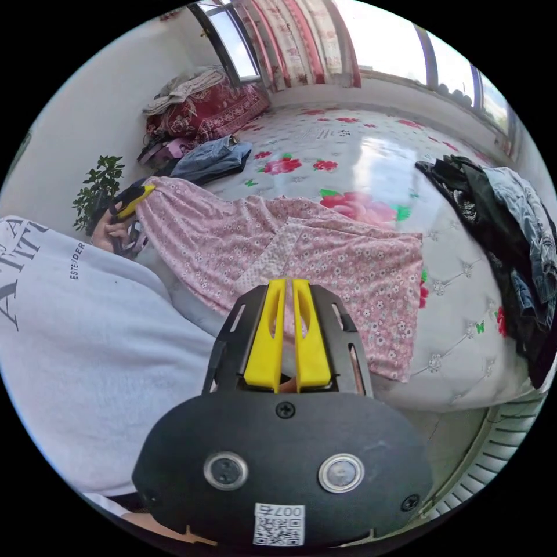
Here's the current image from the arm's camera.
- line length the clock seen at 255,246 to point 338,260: no clock in view
- point 423,269 depth from viewpoint: 26 cm
- spatial distance point 228,300 to point 318,205: 31 cm
- pink floral pants position in the image: 325,261
